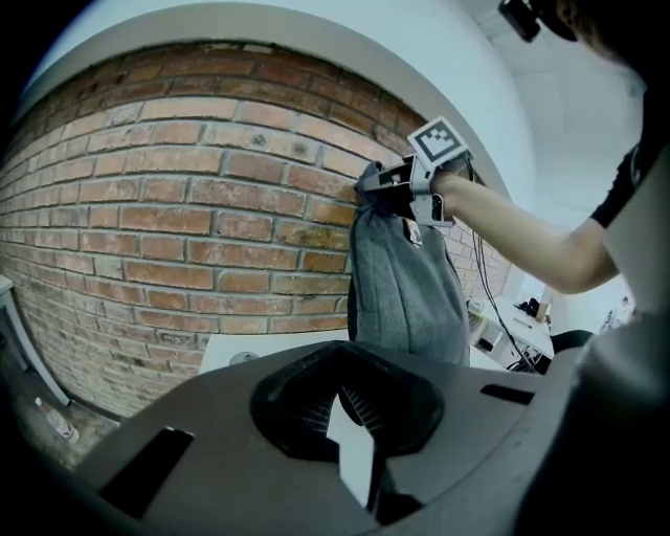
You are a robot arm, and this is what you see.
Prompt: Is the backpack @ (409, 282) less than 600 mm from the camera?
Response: Yes.

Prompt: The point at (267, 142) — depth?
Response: Approx. 24.8 cm.

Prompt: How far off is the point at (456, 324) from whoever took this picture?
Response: Approx. 23.5 cm.

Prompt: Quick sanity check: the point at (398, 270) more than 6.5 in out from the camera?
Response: Yes.

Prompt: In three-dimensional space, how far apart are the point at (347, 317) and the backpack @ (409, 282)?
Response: Approx. 25.4 cm.

